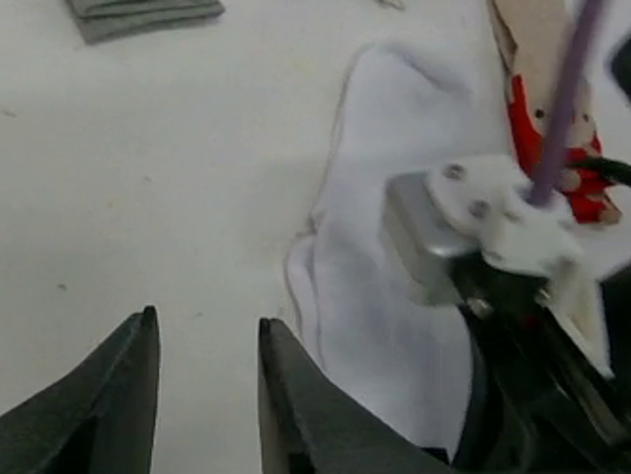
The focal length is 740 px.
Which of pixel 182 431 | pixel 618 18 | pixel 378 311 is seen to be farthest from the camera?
pixel 618 18

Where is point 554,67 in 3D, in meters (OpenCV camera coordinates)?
(0.161, -0.115, 0.523)

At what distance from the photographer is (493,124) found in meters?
0.49

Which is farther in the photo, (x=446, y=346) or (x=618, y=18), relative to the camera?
(x=618, y=18)

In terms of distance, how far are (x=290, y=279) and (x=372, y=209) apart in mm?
68

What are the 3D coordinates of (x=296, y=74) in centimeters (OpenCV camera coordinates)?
(-1.1, -8.6, 39.5)

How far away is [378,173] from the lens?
40.5 centimetres

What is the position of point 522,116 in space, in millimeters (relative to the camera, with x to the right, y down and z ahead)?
(132, -77, 494)

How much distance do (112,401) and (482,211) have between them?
15.4 cm

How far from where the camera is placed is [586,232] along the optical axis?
51.4 cm

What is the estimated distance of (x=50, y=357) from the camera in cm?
27.5

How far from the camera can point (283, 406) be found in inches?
3.82

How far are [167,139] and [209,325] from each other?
0.09m

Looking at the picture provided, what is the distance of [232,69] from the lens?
370 mm

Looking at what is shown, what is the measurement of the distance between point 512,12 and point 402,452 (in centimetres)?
48.5

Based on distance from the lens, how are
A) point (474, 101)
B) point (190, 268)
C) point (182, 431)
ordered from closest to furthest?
point (182, 431)
point (190, 268)
point (474, 101)

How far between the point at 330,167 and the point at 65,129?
139mm

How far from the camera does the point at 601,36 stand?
1.988ft

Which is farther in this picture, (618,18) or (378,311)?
(618,18)

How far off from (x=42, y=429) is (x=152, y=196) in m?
0.24

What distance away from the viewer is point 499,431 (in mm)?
302

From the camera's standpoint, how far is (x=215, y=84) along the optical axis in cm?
36.1

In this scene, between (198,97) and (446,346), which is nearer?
(198,97)
